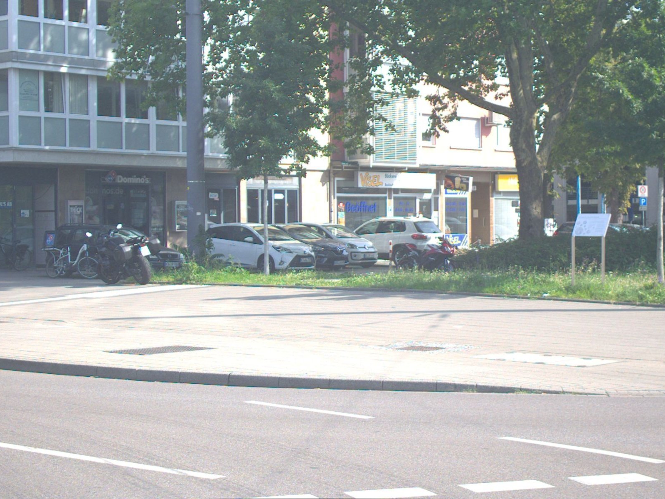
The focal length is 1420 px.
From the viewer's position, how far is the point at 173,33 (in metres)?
34.6

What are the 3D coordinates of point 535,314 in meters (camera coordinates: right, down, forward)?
(2.67, 0.85, 18.82)

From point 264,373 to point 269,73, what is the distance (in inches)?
709

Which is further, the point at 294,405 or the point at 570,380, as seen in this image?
the point at 570,380

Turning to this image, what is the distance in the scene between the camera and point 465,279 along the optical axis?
24.2 m

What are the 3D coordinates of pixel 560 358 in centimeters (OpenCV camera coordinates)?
(220, 105, 1384)

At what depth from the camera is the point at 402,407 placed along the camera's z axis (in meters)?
10.2

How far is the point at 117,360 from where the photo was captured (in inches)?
533

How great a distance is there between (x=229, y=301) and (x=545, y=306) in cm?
468

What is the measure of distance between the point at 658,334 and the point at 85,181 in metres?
29.7

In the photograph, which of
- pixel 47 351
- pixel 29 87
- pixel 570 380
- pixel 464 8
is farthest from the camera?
pixel 29 87

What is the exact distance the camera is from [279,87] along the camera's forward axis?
30.5 m

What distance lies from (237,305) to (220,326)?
3616mm

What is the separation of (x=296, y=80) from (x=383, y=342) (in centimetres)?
1568

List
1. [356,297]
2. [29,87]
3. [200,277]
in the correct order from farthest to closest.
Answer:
[29,87] → [200,277] → [356,297]

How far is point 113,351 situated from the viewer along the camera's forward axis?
14.2 m

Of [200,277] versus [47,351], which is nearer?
[47,351]

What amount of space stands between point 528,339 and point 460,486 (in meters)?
8.81

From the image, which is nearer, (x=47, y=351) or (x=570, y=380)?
(x=570, y=380)

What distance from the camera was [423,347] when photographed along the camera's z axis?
14528mm

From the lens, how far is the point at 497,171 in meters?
61.5

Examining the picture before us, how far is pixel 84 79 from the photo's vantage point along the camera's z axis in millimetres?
41919

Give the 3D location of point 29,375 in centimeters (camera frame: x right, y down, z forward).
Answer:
(-259, 107, 1213)
